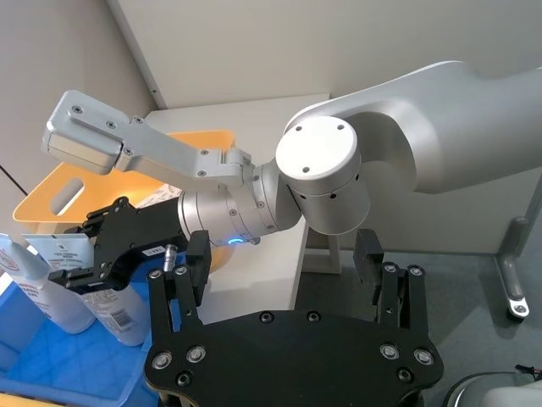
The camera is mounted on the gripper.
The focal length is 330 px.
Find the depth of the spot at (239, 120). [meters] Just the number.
0.799
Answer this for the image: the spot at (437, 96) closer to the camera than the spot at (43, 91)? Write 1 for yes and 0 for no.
1
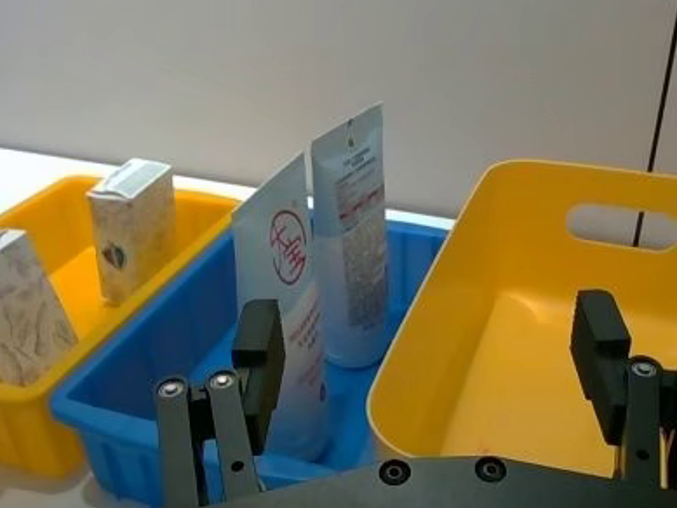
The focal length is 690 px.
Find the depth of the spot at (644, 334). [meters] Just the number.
0.492
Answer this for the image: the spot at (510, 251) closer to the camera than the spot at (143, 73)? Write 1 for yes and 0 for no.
1
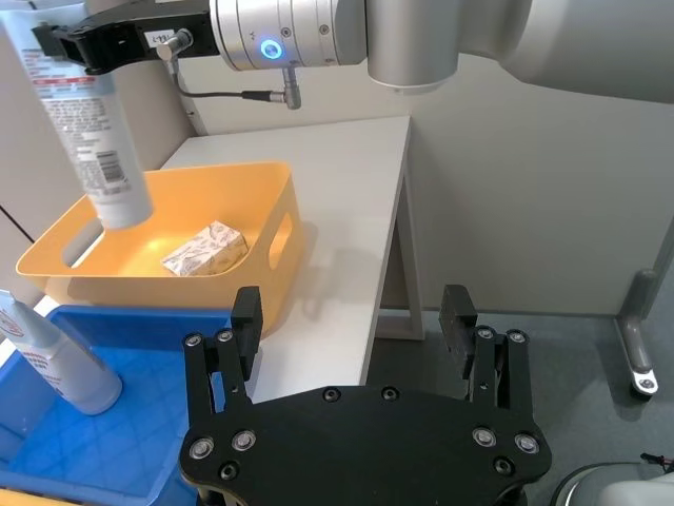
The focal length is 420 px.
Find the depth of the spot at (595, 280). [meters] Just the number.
0.984
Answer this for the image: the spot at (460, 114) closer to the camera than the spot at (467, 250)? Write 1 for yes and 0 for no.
1
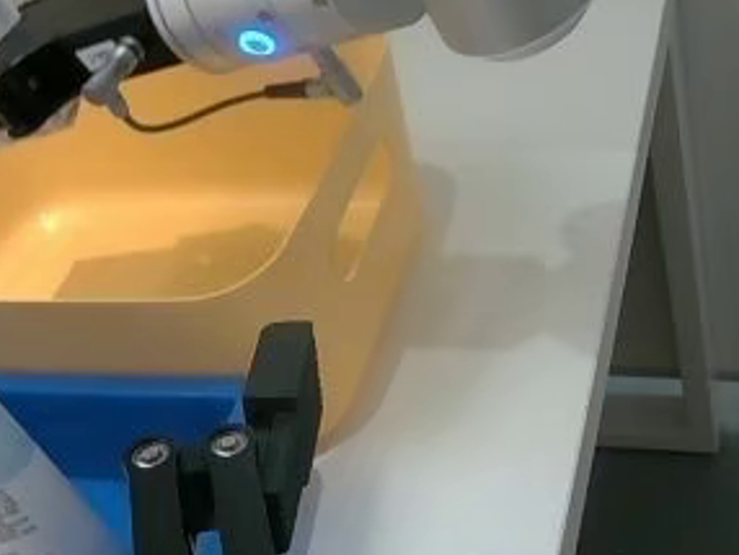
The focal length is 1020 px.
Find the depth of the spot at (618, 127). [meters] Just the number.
0.602
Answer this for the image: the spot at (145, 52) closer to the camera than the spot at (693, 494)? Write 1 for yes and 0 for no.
1
